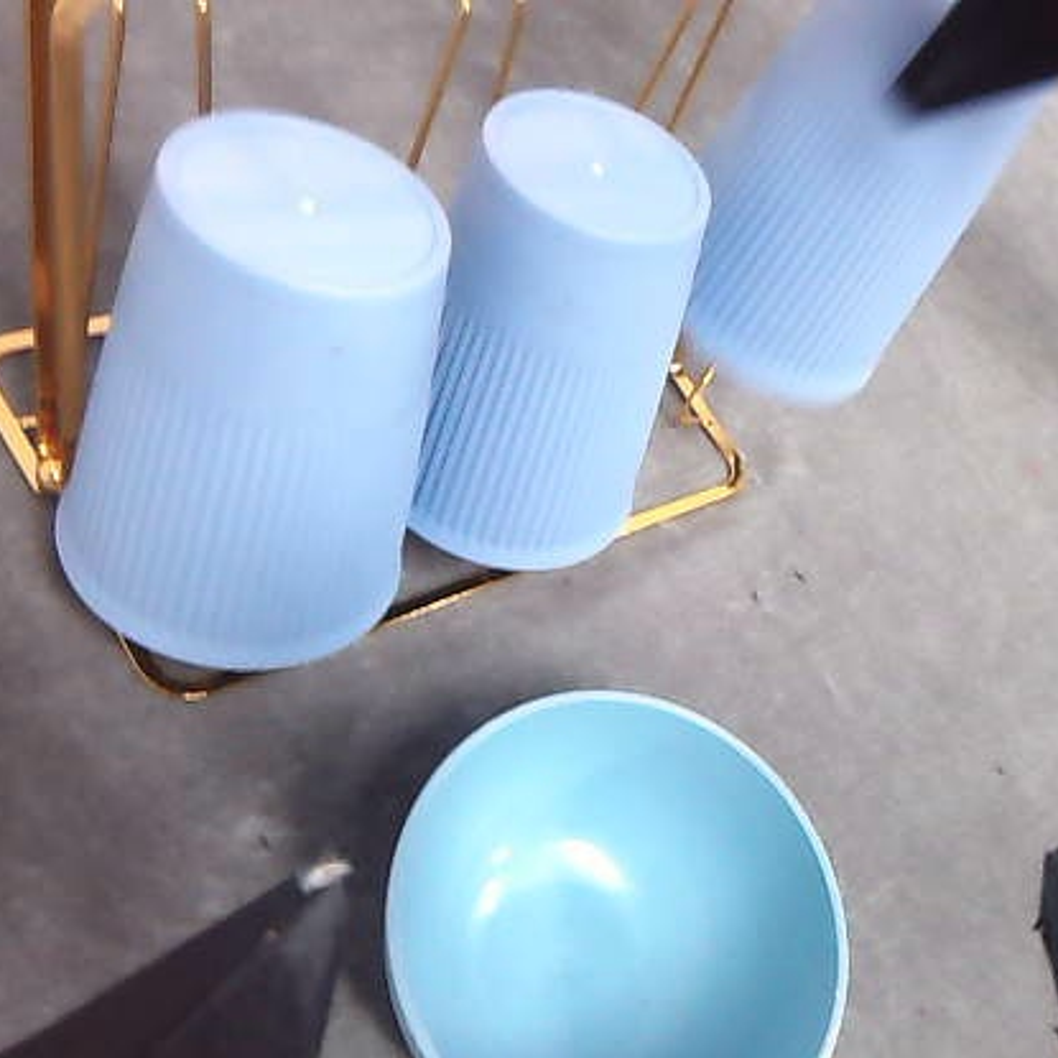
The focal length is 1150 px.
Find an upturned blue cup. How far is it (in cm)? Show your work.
Location: (824, 217)
Edges: (717, 133), (934, 275)
Span in pixels = √((934 - 717)² + (275 - 133)²) = 259 px
True span ≈ 7.3 cm
Depth = focal length × true span / span in pixels = 1150 × 7.3 / 259 = 32.4 cm
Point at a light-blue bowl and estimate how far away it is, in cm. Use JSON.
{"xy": [620, 936], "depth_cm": 32.9}
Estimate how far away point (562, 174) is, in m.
0.268
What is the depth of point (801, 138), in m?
0.300
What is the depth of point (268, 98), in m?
0.453
